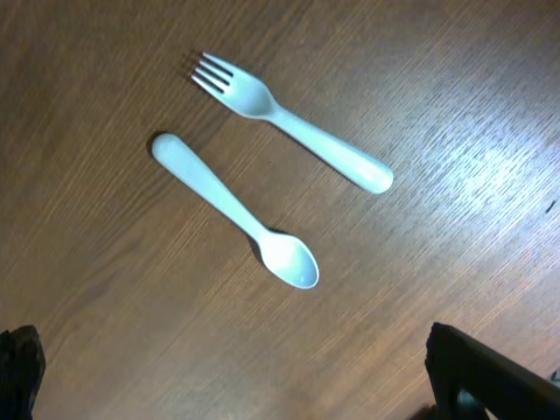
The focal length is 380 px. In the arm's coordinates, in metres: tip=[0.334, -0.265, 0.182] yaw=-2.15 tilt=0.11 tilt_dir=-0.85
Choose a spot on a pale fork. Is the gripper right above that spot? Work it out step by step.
Pale fork: at (240, 91)
Spot straight below the gripper: (219, 172)
Gap right in the image ≈ 0.015 m
Gap up in the image ≈ 0.056 m
Image right, in the arm's axes = (cos(yaw), sin(yaw)) = (cos(-2.15), sin(-2.15)) = (-0.547, -0.837)
Image up, in the arm's axes = (-sin(yaw), cos(yaw)) = (0.837, -0.547)
Move = gap right × image right + gap up × image up = 0.015 × (-0.547, -0.837) + 0.056 × (0.837, -0.547) = (0.039, -0.043) m
Goal = tip + move = (0.334, -0.265) + (0.039, -0.043) = (0.373, -0.308) m
Length of the move = √(0.039² + (-0.043)²) = 0.058 m
Lined up (within 0.02 m)? 0.058 ≥ 0.02, so no
